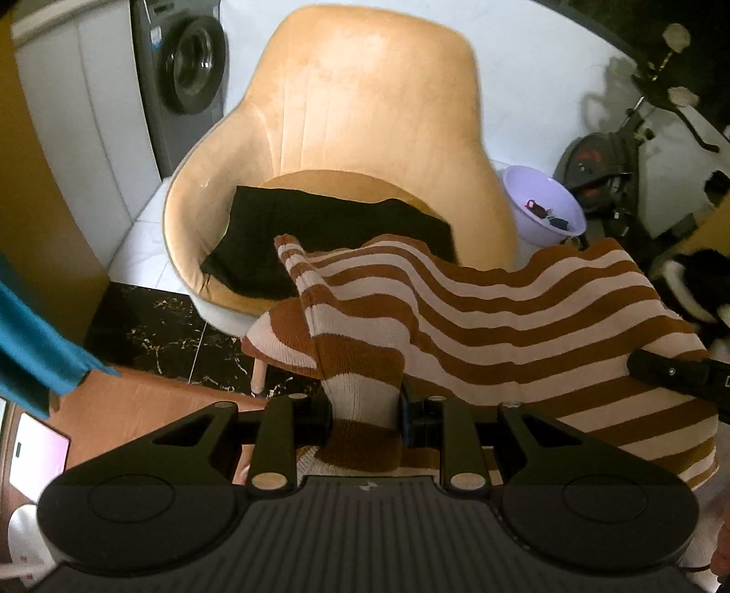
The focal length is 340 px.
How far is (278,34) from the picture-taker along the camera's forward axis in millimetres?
509

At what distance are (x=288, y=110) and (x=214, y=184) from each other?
0.782 ft

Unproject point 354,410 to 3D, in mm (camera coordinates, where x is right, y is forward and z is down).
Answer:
(-5, 115, 38)

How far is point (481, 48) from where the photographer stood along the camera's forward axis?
120.0cm

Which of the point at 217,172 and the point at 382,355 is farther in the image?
the point at 217,172

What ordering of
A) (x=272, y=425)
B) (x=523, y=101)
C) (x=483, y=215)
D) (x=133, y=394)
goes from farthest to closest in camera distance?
(x=523, y=101) → (x=133, y=394) → (x=483, y=215) → (x=272, y=425)

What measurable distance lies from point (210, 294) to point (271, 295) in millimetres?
97

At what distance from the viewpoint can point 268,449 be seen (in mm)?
72

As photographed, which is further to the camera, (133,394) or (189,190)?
(133,394)

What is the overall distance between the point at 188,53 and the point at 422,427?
154.0 cm

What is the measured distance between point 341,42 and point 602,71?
5.030 ft

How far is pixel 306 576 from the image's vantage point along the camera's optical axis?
0.037 m

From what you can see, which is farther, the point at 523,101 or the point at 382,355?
the point at 523,101

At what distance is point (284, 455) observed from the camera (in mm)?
70

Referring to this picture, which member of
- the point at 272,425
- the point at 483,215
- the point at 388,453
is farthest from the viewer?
the point at 483,215

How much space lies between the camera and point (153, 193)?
115.1cm

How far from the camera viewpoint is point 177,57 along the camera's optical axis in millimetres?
883

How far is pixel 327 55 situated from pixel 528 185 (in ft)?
4.365

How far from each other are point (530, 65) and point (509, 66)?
0.363ft

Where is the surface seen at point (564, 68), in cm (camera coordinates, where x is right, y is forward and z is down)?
(97.7, 117.5, -116.6)

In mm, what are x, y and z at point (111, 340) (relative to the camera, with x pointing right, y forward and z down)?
(-792, 822, 116)

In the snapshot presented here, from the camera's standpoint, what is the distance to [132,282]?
3.066 feet

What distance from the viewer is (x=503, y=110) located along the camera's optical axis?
145.4 centimetres
